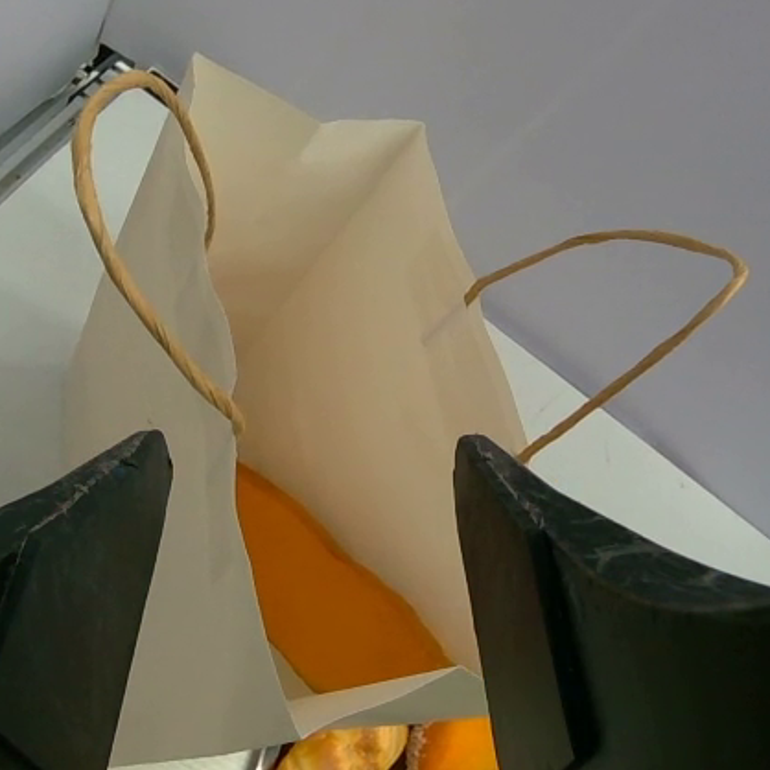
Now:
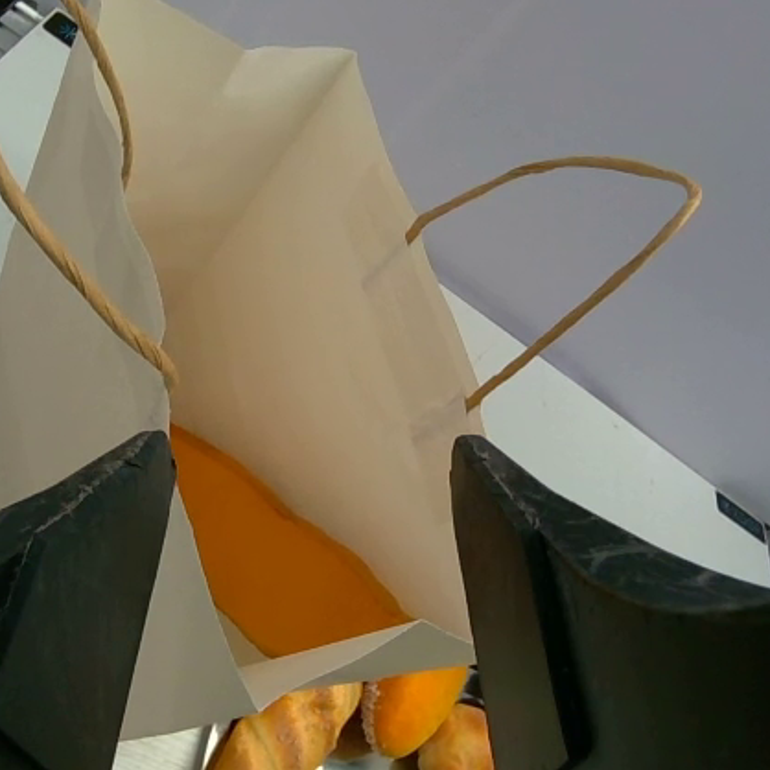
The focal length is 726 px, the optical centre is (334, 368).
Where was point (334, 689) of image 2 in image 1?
[379, 732]
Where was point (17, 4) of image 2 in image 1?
[116, 63]
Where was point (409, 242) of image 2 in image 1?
[468, 303]
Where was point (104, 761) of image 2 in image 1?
on the gripper
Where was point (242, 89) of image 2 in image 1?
[317, 156]
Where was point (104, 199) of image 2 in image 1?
[187, 259]
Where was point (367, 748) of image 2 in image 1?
out of view
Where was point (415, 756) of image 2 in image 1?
out of view
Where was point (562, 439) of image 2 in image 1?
[625, 496]
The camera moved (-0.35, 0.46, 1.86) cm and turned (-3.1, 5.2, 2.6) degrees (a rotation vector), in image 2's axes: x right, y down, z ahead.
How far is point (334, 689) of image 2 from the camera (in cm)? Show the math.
In image 1: (379, 732)
Lens distortion: small
Corrected for the turn = (379, 732) rotated by (3.1, -5.2, -2.6) degrees = (328, 682)
Parallax in y = 682 - 689 = -7 px, too small to triangulate
Estimated depth ≈ 48.1 cm
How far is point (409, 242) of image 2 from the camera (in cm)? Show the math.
In image 1: (468, 303)
Lens distortion: small
Corrected for the turn = (468, 303) rotated by (3.1, -5.2, -2.6) degrees = (398, 260)
Parallax in y = 260 - 242 = 18 px
Pixels from centre = 260 - 368 = -108 px
Depth = (focal length · move down - pixels from centre · move ahead) / parallax = (726 · 0.46 - (-108) · 1.86) / 18 = (333.96 - (-200.88)) / 18 = 534.84 / 18 = 29.7 cm
